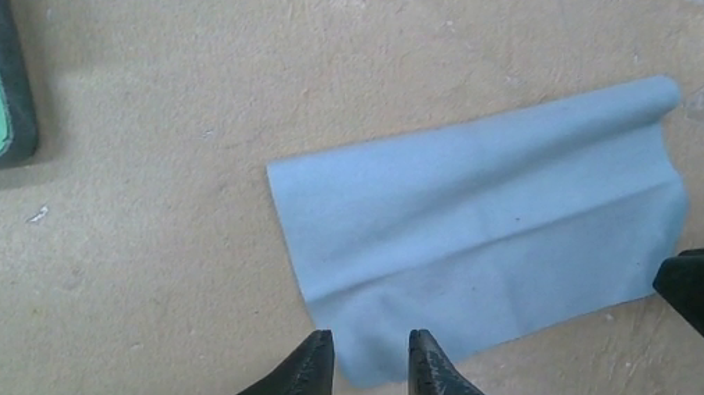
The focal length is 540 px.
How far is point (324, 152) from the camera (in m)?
0.173
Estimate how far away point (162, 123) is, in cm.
16.6
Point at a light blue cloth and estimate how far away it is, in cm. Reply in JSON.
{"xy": [487, 231], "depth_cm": 18.4}
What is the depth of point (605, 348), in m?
0.197
